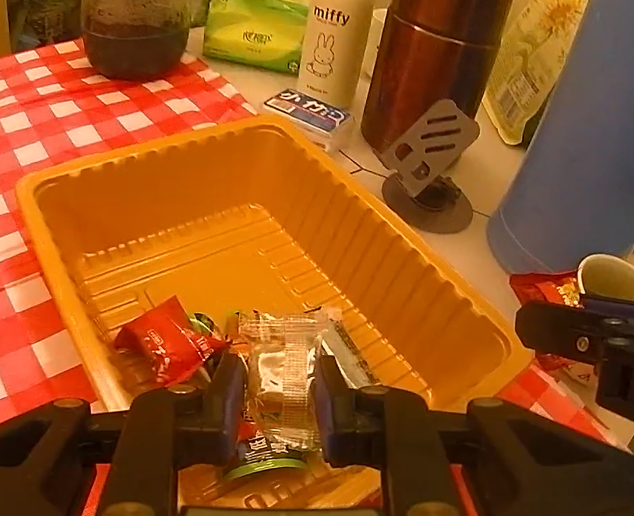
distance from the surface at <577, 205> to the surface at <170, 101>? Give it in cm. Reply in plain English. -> The segment joining the surface at <577, 205> and the surface at <170, 101> has a length of 40.3 cm.
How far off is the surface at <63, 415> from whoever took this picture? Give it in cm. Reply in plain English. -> The estimated depth of the surface at <63, 415> from the camera is 8.7 cm.
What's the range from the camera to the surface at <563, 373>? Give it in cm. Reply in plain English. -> The surface at <563, 373> lies at roughly 34.8 cm from the camera.
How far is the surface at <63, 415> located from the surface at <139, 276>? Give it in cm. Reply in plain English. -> The distance of the surface at <63, 415> from the surface at <139, 276> is about 27.0 cm.
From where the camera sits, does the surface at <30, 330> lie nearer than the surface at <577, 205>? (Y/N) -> Y
